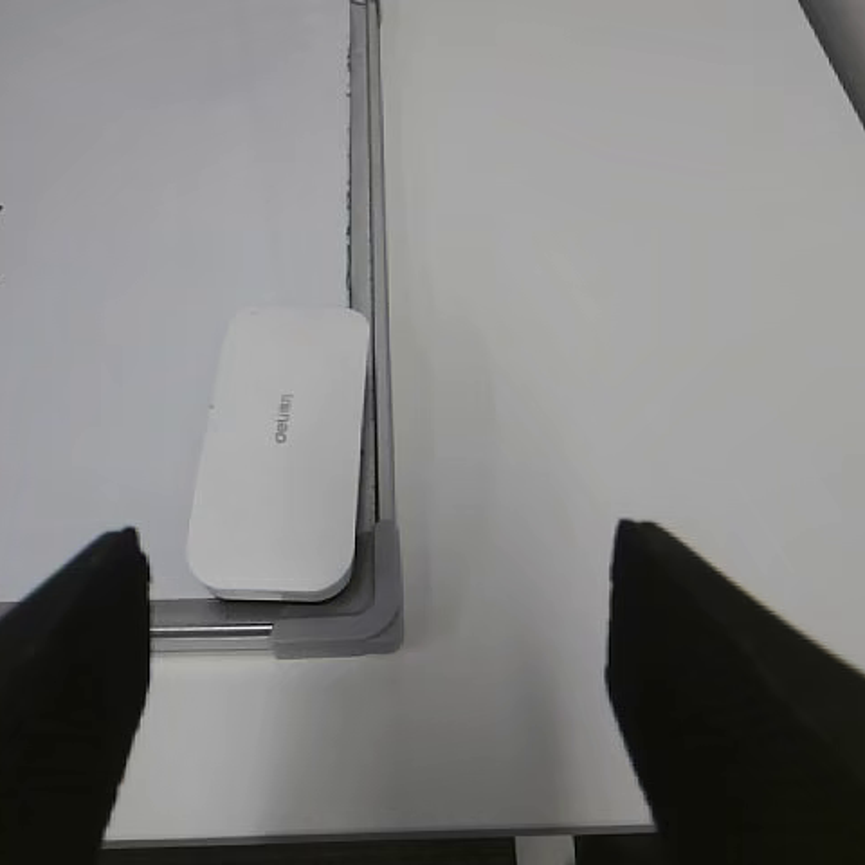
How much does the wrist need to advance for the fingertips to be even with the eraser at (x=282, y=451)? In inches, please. 7.9 in
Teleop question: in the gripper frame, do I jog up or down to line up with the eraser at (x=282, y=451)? down
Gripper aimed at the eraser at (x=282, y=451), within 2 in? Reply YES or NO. NO
